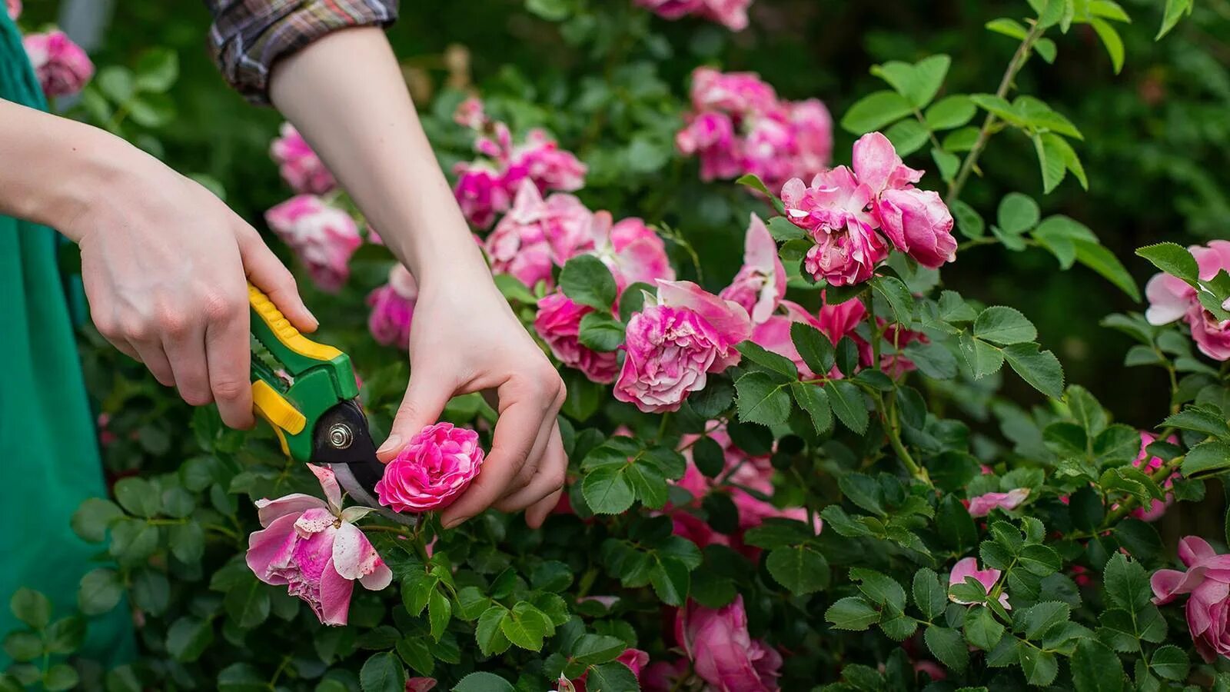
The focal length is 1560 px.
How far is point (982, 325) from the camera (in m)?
0.743
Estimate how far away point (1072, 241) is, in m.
0.899
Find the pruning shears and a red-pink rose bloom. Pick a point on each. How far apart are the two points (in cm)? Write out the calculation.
Pruning shears: pixel (314, 401), depth ≈ 72.0 cm
Red-pink rose bloom: pixel (317, 550), depth ≈ 69.7 cm
Gap in the image plane ≈ 6.5 cm
Depth gap = 72.0 - 69.7 = 2.3 cm
Total distance = √(gap in the image plane² + depth gap²) = √(6.5² + 2.3²) = 6.9 cm
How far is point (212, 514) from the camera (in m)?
0.841
